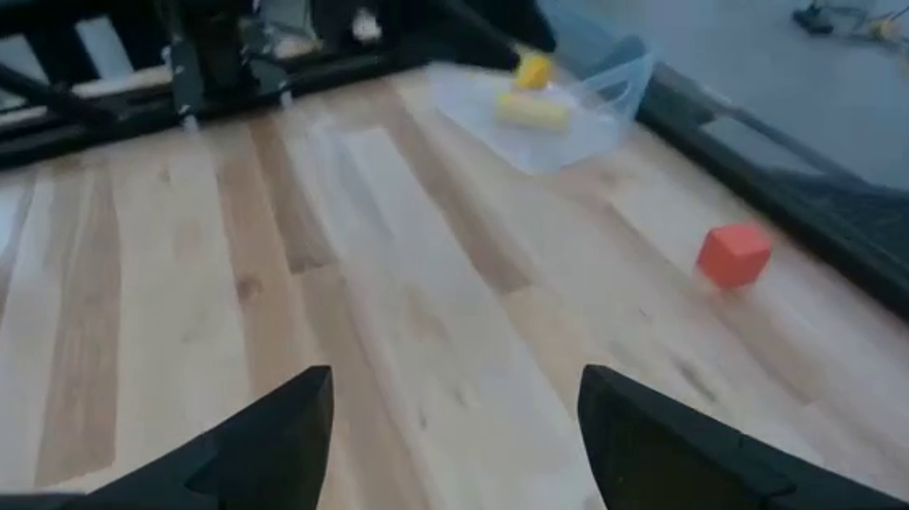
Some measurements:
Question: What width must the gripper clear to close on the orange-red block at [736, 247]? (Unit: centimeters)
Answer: 4.6 cm.

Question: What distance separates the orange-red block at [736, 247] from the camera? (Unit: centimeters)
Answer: 35.9 cm.

